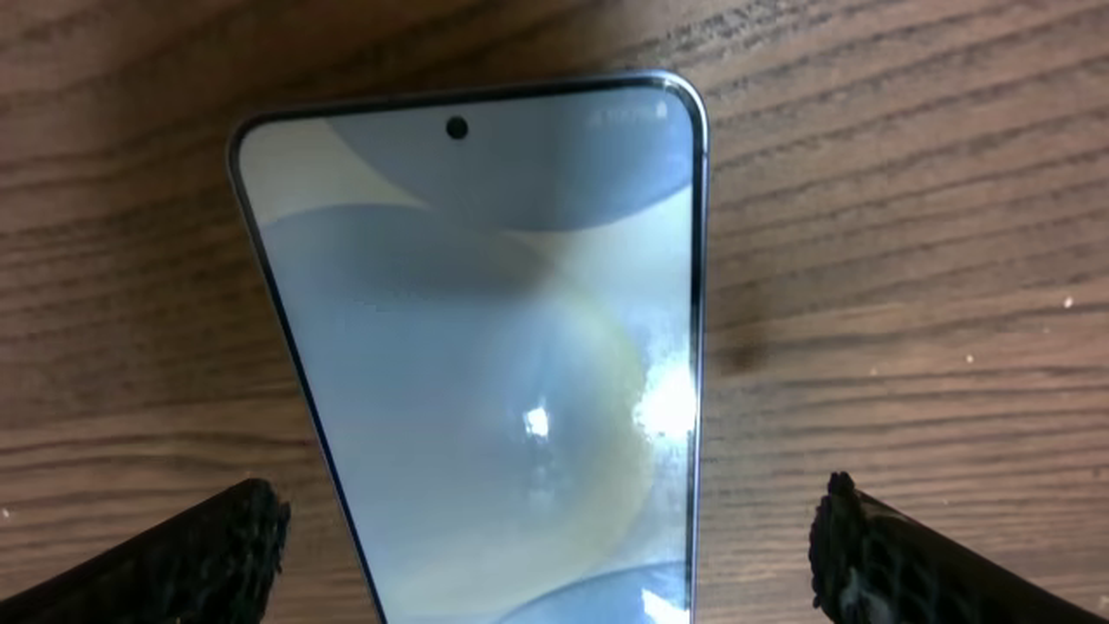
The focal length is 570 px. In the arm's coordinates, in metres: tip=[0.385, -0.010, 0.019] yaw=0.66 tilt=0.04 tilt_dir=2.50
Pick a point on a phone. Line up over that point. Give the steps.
Phone: at (475, 219)
Spot straight below the gripper: (552, 447)
Gap right in the image: about -0.013 m
Gap up in the image: about 0.045 m
Image right, in the arm's axes = (cos(yaw), sin(yaw)) = (cos(0.66), sin(0.66)) = (0.790, 0.613)
Image up, in the arm's axes = (-sin(yaw), cos(yaw)) = (-0.613, 0.790)
Move = gap right * image right + gap up * image up = -0.013 * (0.790, 0.613) + 0.045 * (-0.613, 0.790) = (-0.038, 0.028) m
Target = tip + move = (0.385, -0.010) + (-0.038, 0.028) = (0.347, 0.018) m
Length of the move = sqrt((-0.038)^2 + 0.028^2) = 0.047 m
Lined up already (within 0.02 m)? 0.047 >= 0.02, so no
